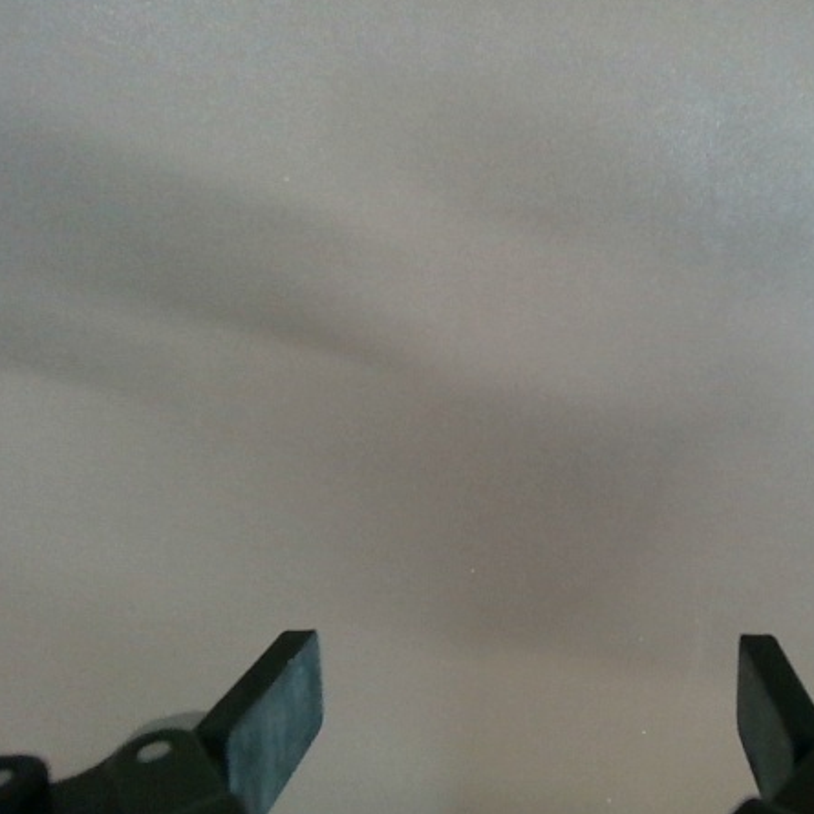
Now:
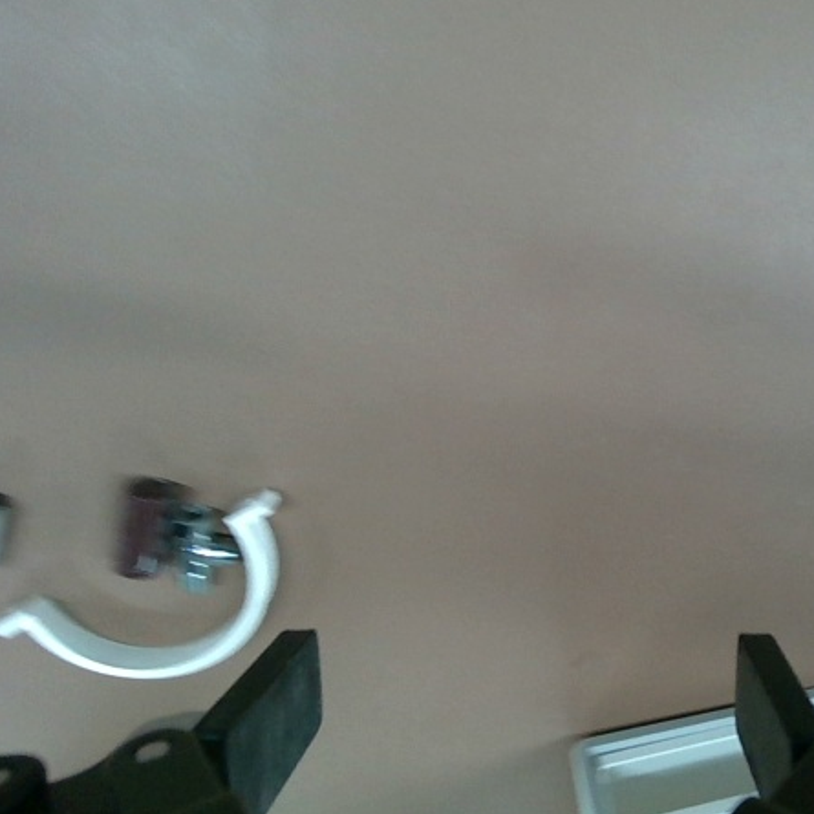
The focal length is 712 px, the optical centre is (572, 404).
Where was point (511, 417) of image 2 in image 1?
[407, 680]
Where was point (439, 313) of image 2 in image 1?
[307, 549]
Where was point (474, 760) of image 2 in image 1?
out of view
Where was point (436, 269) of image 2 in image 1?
[306, 491]
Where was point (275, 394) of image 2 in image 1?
[16, 647]
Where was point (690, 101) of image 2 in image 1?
[758, 281]
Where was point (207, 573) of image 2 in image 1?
out of view
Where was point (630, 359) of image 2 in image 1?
[594, 615]
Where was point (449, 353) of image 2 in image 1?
[318, 601]
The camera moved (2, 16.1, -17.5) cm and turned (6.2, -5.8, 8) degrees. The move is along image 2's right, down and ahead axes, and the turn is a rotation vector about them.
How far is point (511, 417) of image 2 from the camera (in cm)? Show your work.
Match in image 1: (407, 680)
Lens distortion: small
Corrected for the turn = (407, 680) rotated by (-6.2, 5.8, -8) degrees = (521, 784)
Shift in y = 784 - 417 = 367 px
Pixels from centre = 784 - 404 = 380 px
Depth = (focal length × move down - pixels from centre × move ahead) / shift = (712 × 16.1 - 380 × (-17.5)) / 367 = (11463.2 - (-6650)) / 367 = 18113.2 / 367 = 49.4 cm
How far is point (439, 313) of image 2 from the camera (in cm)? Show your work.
Match in image 1: (307, 549)
Lens distortion: small
Corrected for the turn = (307, 549) rotated by (-6.2, 5.8, -8) degrees = (407, 656)
Shift in y = 656 - 313 = 343 px
Pixels from centre = 656 - 404 = 252 px
Depth = (focal length × move down - pixels from centre × move ahead) / shift = (712 × 16.1 - 252 × (-17.5)) / 343 = (11463.2 - (-4410)) / 343 = 15873.2 / 343 = 46.3 cm
